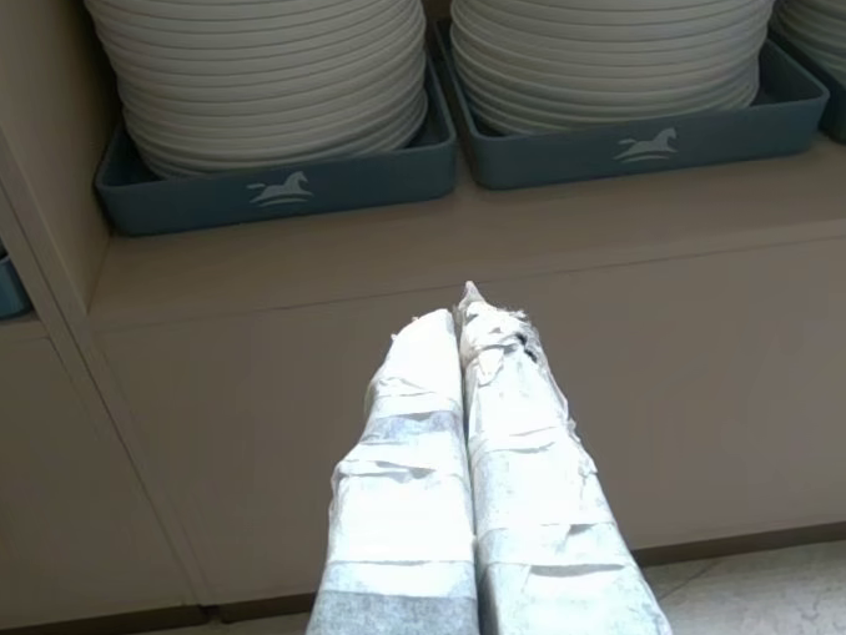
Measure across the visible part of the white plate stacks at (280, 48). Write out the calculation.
Real size ≈ 21.9 cm
Endpoints: (104, 48), (423, 48)
Size in the image = 423 - 104 = 319 px
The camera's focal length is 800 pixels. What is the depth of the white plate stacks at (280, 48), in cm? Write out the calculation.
Distance from the camera = focal length · real size / size in the image = 800 · 21.9 / 319 = 54.9 cm
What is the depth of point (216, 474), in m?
0.63
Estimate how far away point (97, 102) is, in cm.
57.5
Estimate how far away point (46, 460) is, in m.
0.60
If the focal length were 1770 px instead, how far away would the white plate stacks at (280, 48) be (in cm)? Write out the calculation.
Distance from the camera = focal length · real size / size in the image = 1770 · 21.9 / 319 = 121.5 cm
